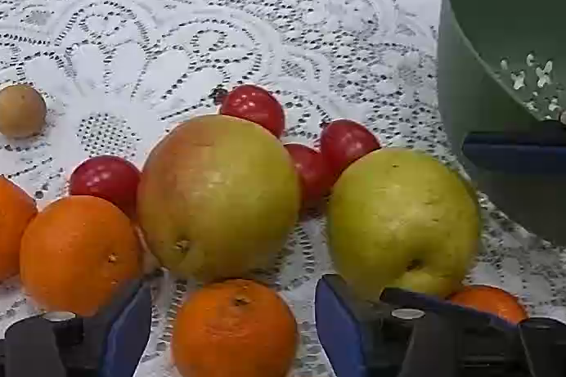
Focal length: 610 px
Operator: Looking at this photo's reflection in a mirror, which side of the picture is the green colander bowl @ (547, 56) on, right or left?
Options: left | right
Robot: left
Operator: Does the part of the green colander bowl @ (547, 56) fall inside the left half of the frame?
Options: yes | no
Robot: no
